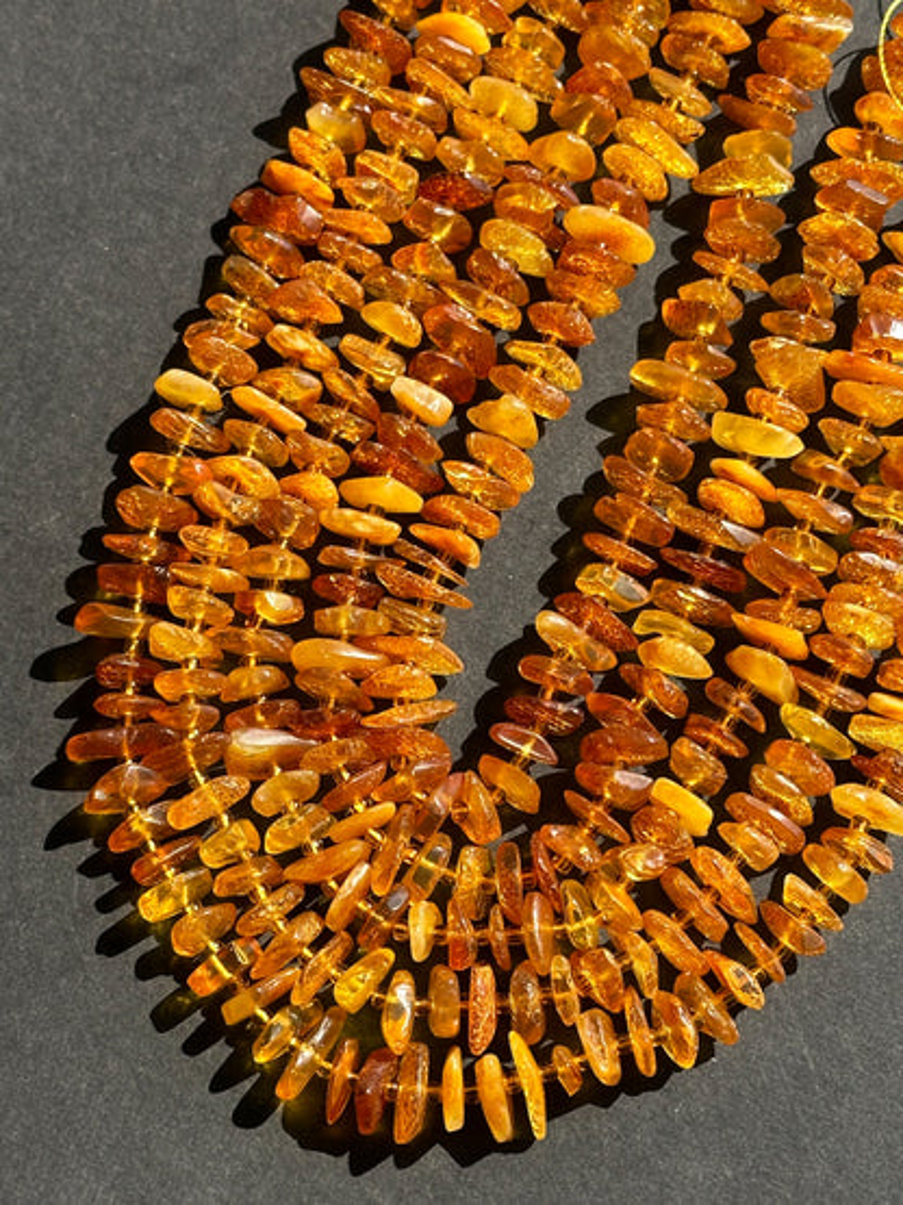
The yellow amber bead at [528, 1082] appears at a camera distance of 25.5 centimetres.
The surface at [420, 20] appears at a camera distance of 28.5 centimetres.
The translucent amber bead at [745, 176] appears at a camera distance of 27.6 centimetres.
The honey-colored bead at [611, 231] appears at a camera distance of 27.2 centimetres.
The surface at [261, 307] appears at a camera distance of 27.2 centimetres.
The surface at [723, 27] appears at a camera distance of 27.9 centimetres.
